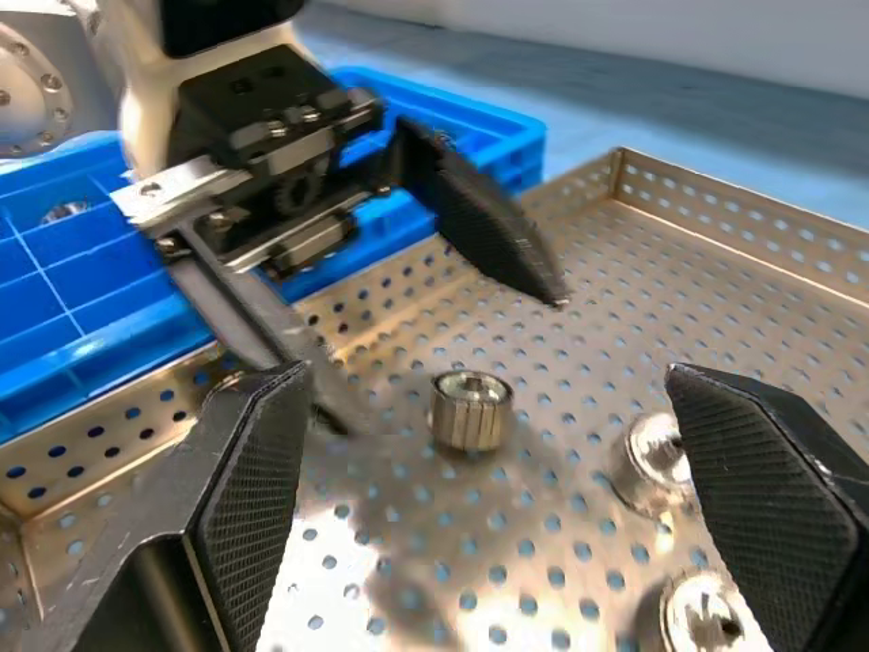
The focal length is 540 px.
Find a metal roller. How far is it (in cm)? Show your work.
Position in the image: (471, 401)
Endpoints: (432, 410), (511, 410)
Size in the image = 511 − 432 = 79 px
Actual size ≈ 3.2 cm
Depth = focal length × actual size / size in the image = 540 × 3.2 / 79 = 21.9 cm
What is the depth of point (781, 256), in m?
0.31
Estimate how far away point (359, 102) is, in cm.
15.3
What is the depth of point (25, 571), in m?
0.19
